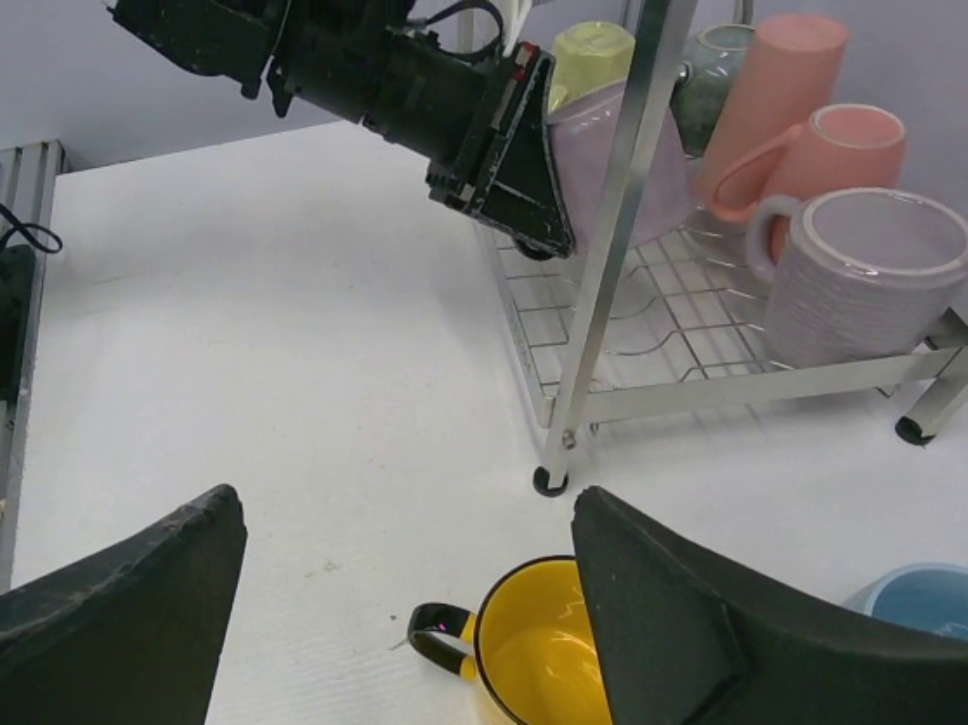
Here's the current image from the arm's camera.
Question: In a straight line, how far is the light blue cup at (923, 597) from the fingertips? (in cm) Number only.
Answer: 32

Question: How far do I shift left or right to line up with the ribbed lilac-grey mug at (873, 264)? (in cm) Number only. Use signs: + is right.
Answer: 26

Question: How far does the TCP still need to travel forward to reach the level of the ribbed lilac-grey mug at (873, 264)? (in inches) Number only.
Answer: 9

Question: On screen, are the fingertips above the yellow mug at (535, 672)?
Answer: Yes

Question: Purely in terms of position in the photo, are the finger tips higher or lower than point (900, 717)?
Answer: Higher

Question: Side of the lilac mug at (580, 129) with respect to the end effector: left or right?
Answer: right

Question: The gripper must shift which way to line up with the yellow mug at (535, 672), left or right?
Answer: right

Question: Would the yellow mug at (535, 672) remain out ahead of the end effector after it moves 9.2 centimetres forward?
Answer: No

